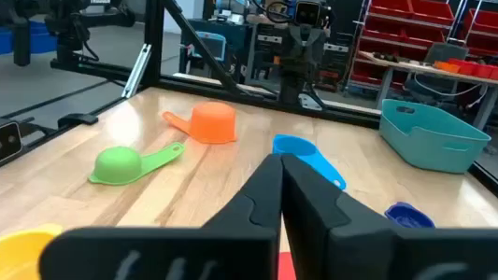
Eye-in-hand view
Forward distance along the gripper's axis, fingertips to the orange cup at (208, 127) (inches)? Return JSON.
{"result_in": 14.9}
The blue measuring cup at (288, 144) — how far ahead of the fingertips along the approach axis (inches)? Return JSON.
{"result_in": 13.0}
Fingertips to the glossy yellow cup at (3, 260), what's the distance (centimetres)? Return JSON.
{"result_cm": 25.5}
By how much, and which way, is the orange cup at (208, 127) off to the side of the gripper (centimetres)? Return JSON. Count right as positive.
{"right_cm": -8.1}
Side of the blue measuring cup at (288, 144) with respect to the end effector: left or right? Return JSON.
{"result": "right"}
